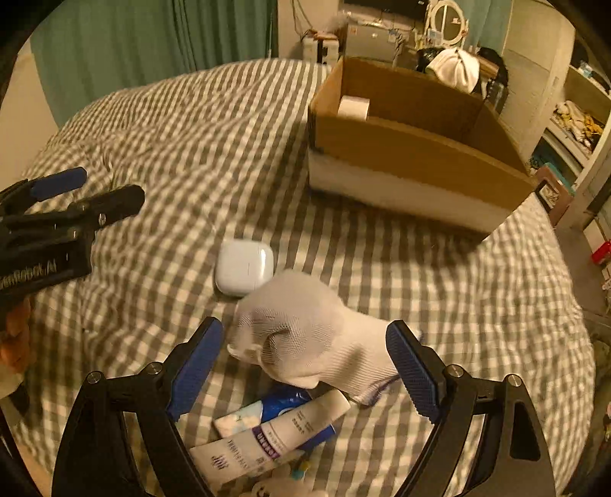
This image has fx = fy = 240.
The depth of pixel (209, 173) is 0.226 m.
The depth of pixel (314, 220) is 0.210 m.
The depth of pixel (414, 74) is 0.215 m.
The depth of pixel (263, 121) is 0.289 m.
